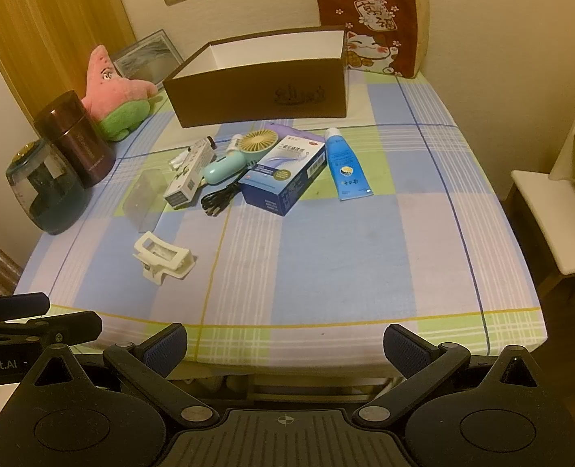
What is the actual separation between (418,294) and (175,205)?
0.34 metres

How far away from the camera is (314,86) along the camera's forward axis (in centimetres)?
47.3

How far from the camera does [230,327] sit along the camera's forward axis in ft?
0.98

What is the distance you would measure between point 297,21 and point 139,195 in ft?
2.24

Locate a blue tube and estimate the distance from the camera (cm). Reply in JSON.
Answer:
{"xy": [347, 168], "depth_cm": 41.5}

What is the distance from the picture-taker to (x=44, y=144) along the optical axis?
0.38 metres

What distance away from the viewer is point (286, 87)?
0.48 m

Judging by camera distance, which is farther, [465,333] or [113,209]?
[113,209]

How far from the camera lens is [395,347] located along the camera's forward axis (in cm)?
11.9

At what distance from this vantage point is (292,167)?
1.262 feet

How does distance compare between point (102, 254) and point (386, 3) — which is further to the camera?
point (386, 3)

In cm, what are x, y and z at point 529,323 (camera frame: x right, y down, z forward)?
(25.8, 9.0, 23.5)

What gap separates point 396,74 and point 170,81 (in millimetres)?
488

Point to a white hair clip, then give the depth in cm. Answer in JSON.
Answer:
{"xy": [162, 259], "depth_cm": 33.7}

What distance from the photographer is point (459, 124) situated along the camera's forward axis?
91.5 cm

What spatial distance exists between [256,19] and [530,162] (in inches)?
46.75

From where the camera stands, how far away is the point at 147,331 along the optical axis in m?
0.31

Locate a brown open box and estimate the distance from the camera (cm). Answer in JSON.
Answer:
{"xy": [262, 91], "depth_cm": 49.8}

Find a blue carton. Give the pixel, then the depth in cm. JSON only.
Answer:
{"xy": [284, 172], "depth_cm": 38.0}

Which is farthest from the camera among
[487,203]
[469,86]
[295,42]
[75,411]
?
[469,86]

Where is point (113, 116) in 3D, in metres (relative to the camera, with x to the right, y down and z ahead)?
(-0.384, -0.269, 0.563)
